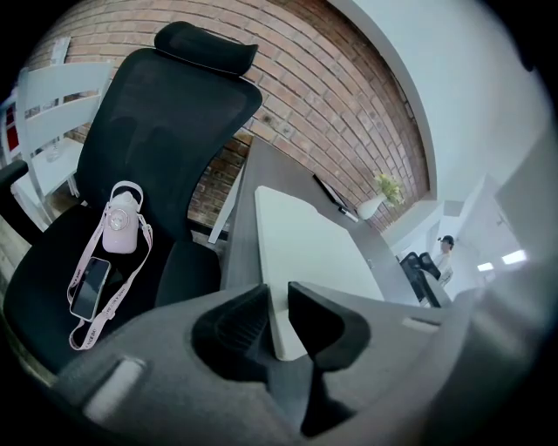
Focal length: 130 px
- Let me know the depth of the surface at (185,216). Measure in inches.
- about 12.9 in
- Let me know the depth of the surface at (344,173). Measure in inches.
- about 27.6 in
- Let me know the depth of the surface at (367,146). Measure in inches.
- about 23.2 in
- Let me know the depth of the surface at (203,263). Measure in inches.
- about 6.5 in
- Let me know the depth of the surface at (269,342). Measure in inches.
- about 3.8 in
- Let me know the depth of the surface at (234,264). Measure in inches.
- about 4.2 in
